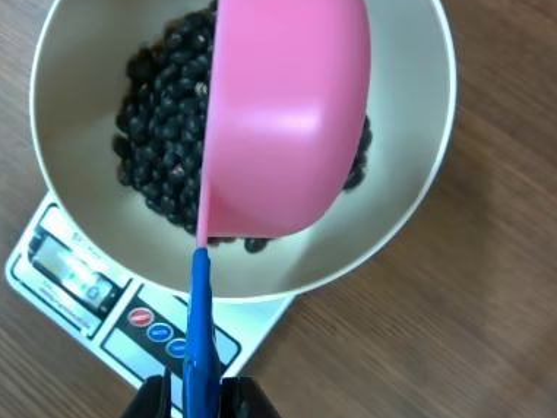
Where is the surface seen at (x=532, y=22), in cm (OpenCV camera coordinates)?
(14.0, -10.4, 29.3)

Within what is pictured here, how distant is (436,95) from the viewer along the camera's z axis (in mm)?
194

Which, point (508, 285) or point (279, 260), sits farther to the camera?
point (508, 285)

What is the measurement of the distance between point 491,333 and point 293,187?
0.706ft

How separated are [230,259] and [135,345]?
8.7 cm

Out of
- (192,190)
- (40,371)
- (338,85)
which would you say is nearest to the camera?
(338,85)

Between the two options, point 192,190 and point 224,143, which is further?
point 192,190

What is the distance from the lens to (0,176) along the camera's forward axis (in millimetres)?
290

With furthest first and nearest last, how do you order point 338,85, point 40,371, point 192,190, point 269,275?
point 40,371 → point 192,190 → point 269,275 → point 338,85

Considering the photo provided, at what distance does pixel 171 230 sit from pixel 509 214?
0.188 metres

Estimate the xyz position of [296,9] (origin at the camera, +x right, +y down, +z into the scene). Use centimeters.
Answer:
(0.3, -4.5, 10.9)

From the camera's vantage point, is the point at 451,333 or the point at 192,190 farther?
the point at 451,333

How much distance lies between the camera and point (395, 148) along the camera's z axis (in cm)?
22.3

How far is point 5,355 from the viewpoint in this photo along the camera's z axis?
283 mm

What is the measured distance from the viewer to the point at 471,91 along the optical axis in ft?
0.953

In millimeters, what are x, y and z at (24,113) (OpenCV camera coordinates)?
(-167, -64, 292)

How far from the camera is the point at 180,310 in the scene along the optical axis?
0.262m

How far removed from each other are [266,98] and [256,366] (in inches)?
8.29

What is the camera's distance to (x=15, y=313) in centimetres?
28.4

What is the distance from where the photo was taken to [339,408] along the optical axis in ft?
0.919

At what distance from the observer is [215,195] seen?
11.5 centimetres

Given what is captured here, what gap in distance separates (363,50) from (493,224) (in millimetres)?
204

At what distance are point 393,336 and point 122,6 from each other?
228mm
